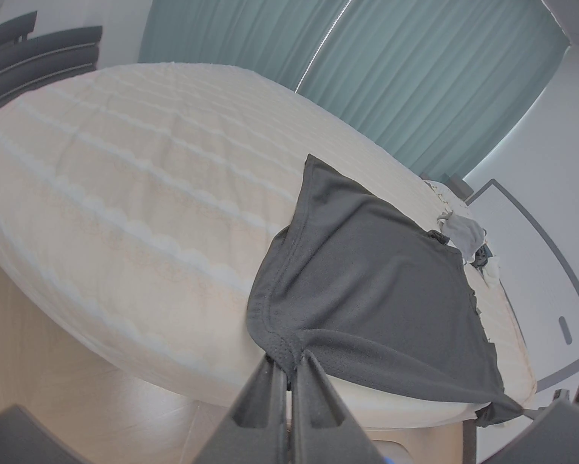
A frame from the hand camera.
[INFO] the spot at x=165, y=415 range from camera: 29.0 centimeters
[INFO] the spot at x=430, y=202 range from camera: 92.6 centimeters
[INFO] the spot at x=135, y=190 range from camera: 16.5 centimeters
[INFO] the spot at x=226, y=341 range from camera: 12.9 centimeters
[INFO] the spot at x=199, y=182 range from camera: 21.6 centimeters
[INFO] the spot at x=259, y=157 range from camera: 31.4 centimeters
